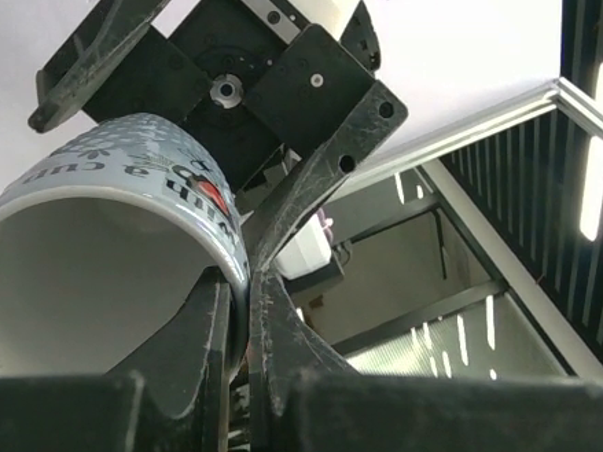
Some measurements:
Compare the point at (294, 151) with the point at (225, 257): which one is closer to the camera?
the point at (225, 257)
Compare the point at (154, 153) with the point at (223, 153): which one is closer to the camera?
the point at (154, 153)
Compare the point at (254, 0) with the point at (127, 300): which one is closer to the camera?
the point at (127, 300)
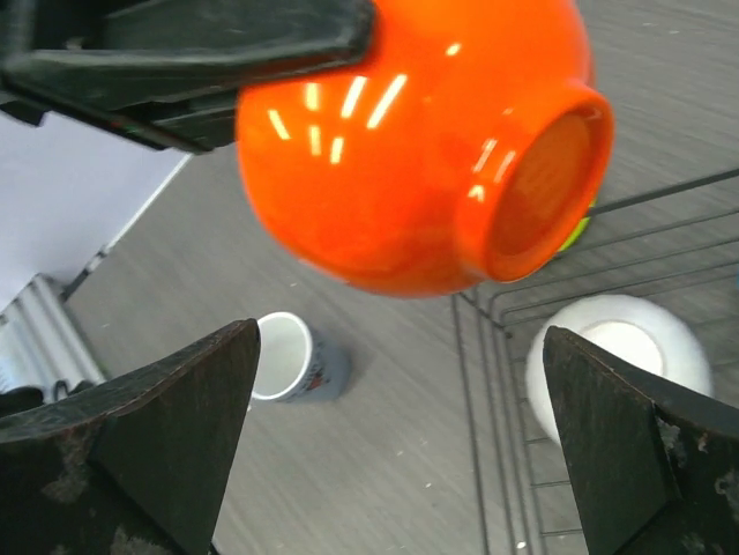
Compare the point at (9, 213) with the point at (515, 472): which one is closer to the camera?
the point at (515, 472)
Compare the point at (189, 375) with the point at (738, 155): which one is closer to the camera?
the point at (189, 375)
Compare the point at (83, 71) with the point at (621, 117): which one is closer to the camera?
the point at (83, 71)
